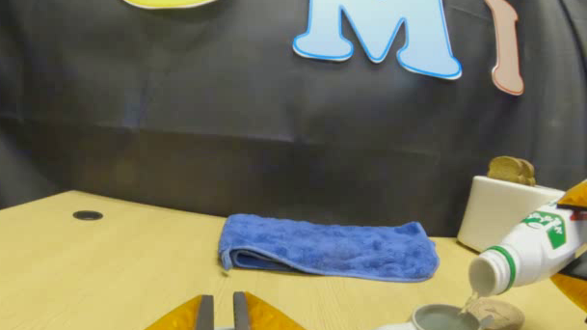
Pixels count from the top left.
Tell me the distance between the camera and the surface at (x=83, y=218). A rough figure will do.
Roughly 0.45 meters from the viewpoint.
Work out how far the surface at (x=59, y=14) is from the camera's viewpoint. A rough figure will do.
About 0.48 meters from the camera.
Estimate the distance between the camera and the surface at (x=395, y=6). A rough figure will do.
Roughly 0.61 meters from the viewpoint.
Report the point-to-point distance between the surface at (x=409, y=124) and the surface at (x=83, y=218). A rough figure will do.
Around 0.69 meters, point to point.
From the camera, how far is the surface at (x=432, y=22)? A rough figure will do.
About 0.61 meters.
